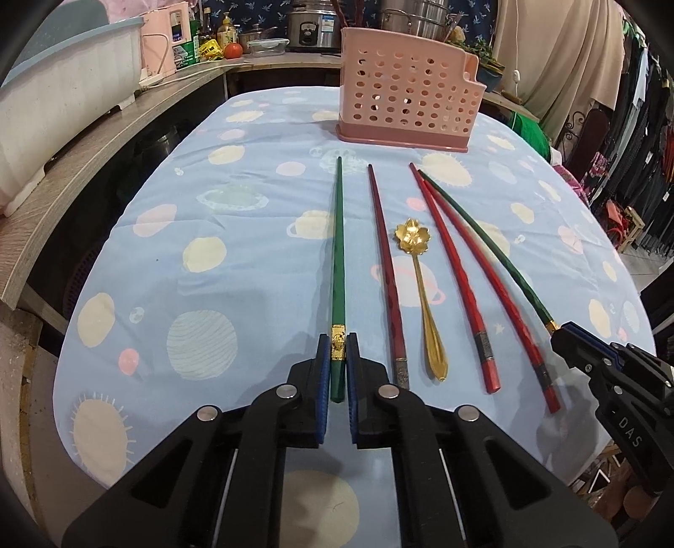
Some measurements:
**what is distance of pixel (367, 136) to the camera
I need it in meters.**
0.285 meters

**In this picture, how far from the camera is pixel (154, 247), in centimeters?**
17.5 centimeters

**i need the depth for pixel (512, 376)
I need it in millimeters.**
131 millimeters

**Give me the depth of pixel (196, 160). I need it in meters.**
0.254 meters

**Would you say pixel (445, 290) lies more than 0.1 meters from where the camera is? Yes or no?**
yes

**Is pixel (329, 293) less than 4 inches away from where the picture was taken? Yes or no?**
no

